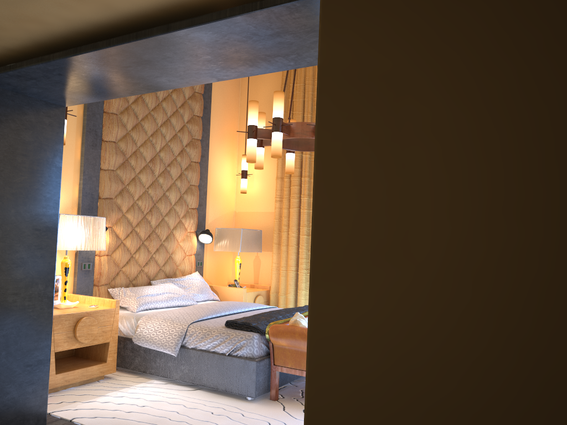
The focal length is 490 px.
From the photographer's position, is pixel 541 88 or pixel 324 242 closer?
pixel 541 88

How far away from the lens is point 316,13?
5.92 feet

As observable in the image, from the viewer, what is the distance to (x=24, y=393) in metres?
3.05

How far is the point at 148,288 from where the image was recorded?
5.20 m

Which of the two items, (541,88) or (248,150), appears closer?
(541,88)

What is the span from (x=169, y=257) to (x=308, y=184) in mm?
1944

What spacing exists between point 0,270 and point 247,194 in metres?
4.26

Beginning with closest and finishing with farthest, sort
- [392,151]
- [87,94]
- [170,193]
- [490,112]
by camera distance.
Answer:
[490,112] → [392,151] → [87,94] → [170,193]

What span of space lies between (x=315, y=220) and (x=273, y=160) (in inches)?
229

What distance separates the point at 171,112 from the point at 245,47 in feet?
12.6

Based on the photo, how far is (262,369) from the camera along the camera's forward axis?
3.88 meters

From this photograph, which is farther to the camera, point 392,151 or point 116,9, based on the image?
point 116,9

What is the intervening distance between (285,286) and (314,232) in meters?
5.37

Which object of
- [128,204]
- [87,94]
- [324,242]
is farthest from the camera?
[128,204]

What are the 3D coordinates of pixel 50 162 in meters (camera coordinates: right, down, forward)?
(-1.51, -0.39, 3.18)

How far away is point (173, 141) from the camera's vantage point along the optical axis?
5811mm

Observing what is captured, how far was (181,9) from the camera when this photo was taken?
201cm

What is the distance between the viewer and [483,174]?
858 mm

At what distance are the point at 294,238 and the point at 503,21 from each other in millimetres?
5453

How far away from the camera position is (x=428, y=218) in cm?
90

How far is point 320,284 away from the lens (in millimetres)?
1004

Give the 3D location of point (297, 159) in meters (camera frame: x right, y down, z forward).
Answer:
(0.18, -0.82, 6.32)

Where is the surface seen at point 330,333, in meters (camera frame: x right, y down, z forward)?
(0.09, 0.22, 0.99)
